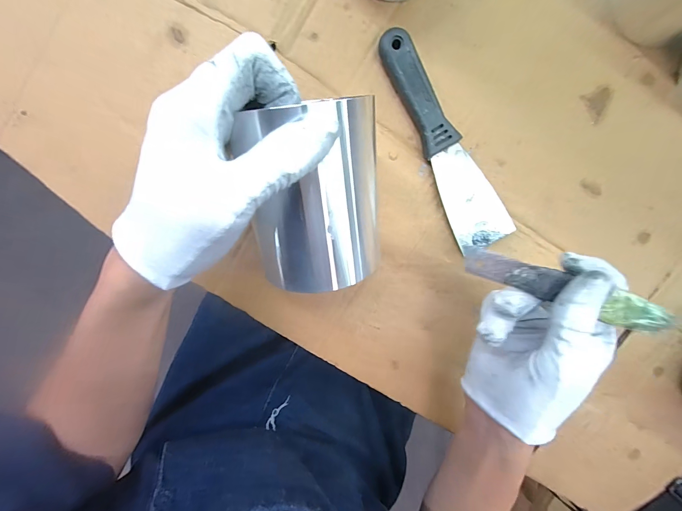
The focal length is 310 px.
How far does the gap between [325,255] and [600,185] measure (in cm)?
26.0

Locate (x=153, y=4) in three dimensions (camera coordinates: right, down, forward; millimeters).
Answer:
(-159, -213, 262)

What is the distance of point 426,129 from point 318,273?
5.80 inches

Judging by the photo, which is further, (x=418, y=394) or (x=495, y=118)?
(x=418, y=394)

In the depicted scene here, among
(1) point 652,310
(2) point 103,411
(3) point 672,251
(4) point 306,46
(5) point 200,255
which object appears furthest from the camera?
(3) point 672,251

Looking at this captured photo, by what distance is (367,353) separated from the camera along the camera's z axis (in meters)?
0.294

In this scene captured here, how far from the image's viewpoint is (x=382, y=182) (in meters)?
0.267

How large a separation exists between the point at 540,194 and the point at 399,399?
23.1cm

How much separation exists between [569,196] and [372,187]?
0.655ft

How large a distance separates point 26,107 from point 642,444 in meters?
0.694

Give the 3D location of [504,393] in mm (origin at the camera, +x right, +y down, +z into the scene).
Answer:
(111, 94, 212)

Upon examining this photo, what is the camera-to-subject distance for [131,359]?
0.674ft

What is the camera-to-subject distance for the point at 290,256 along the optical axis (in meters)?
0.205

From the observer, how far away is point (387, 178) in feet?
0.875

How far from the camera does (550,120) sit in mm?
266

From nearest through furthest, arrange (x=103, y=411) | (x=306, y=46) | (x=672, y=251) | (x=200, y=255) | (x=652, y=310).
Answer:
(x=200, y=255) < (x=652, y=310) < (x=103, y=411) < (x=306, y=46) < (x=672, y=251)

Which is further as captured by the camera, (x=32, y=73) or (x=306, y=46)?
(x=32, y=73)

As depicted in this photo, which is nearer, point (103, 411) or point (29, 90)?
point (103, 411)

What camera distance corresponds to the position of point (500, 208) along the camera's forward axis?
0.878 feet

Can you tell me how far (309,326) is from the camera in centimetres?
28.7

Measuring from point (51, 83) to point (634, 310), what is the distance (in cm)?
50.0

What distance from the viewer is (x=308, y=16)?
24.3 cm

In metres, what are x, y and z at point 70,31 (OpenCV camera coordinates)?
(-0.245, -0.203, 0.282)
